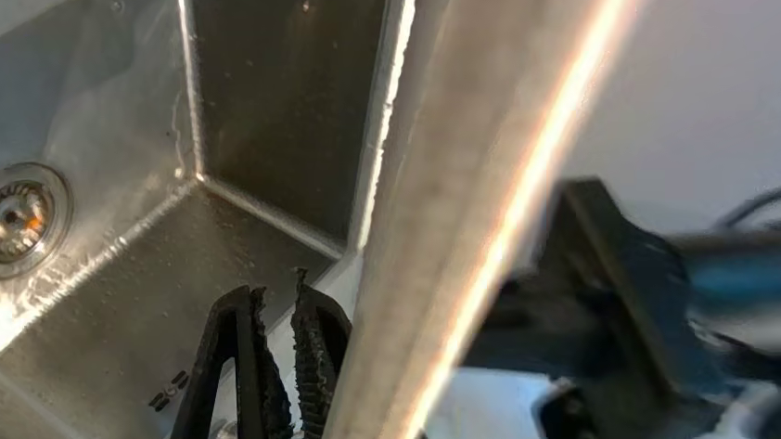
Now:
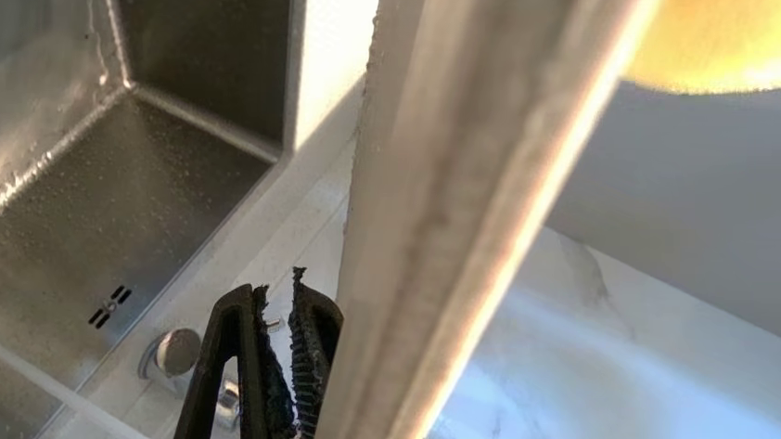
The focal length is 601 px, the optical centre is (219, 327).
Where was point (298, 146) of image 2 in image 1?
[362, 245]
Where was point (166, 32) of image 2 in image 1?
[242, 134]
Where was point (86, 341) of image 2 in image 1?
[145, 423]
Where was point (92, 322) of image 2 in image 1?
[151, 405]
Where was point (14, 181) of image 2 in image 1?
[87, 262]
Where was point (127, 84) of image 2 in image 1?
[200, 178]
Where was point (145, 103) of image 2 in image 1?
[215, 195]
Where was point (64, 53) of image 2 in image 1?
[146, 148]
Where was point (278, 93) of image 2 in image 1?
[347, 196]
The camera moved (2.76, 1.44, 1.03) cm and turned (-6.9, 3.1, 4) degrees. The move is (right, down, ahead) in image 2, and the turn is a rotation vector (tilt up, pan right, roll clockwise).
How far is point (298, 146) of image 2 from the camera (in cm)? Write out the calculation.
Match in image 1: (362, 245)
Lens distortion: small
Without the rotation = (362, 245) rotated by (6.9, -3.1, -4) degrees = (322, 162)
Shift in x = 322 - 298 = 24 px
Pixels from centre = 322 - 219 = 103 px
Depth = (focal length · move right - pixels from centre · move ahead) / shift = (601 · 2.76 - 103 · 1.03) / 24 = (1658.76 - 106.09) / 24 = 1552.67 / 24 = 64.7 cm
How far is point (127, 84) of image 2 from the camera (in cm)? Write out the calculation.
Match in image 1: (200, 178)
Lens distortion: small
Without the rotation = (200, 178) rotated by (6.9, -3.1, -4) degrees = (153, 101)
Shift in x = 153 - 127 = 26 px
Pixels from centre = 153 - 219 = -66 px
Depth = (focal length · move right - pixels from centre · move ahead) / shift = (601 · 2.76 - (-66) · 1.03) / 26 = (1658.76 - (-67.98)) / 26 = 1726.74 / 26 = 66.4 cm
